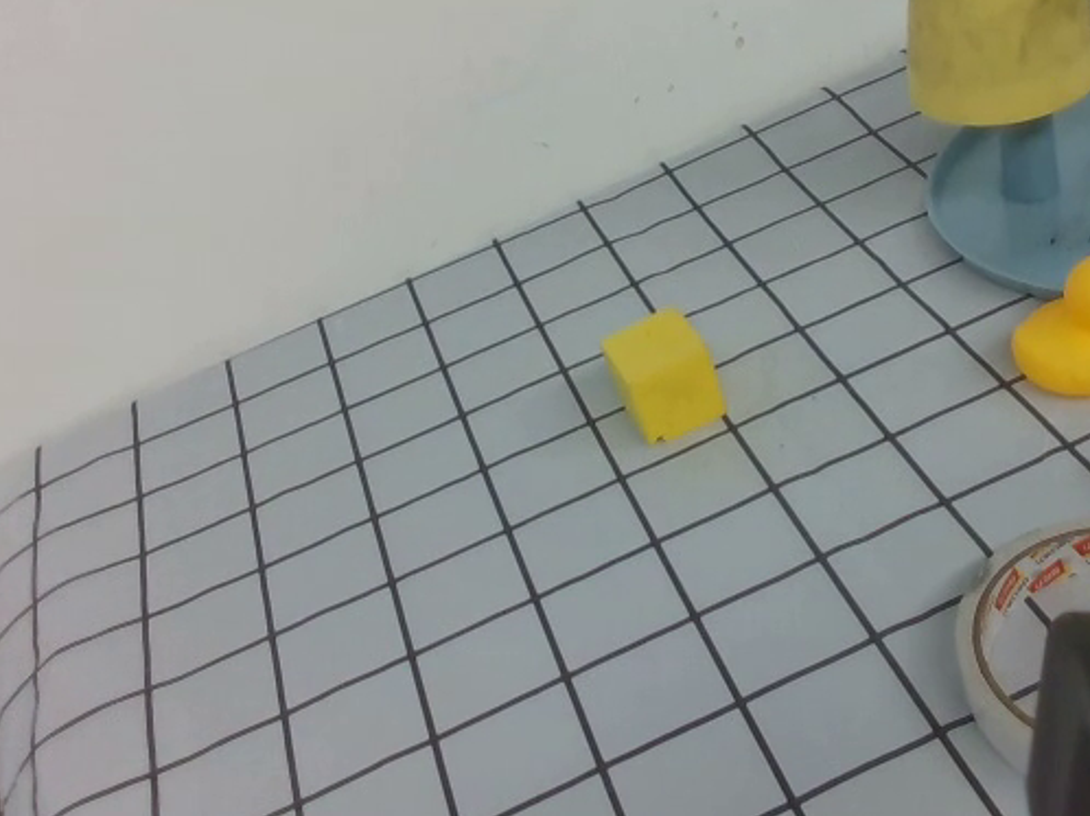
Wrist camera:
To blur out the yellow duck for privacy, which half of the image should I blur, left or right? right
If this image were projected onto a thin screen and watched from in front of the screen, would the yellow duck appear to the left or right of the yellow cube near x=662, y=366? right
